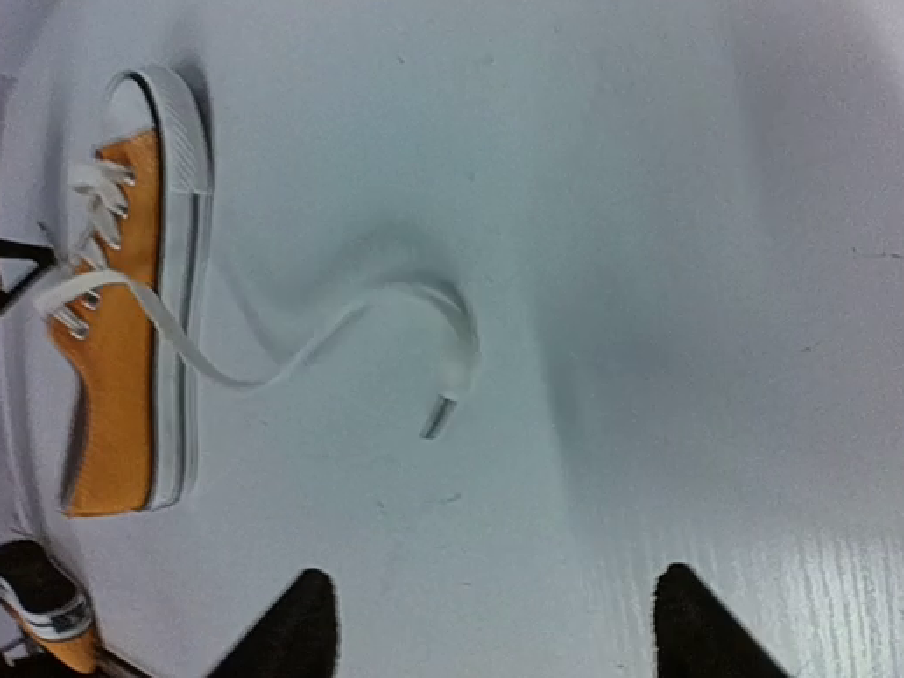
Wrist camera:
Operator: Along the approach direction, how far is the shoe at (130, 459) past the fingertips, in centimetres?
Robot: 13 centimetres along the approach axis.
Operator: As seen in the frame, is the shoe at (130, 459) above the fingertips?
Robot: Yes.
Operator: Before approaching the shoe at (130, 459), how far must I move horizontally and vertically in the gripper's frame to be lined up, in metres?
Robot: It's 0.18 metres to the left and 0.10 metres down in the gripper's frame.
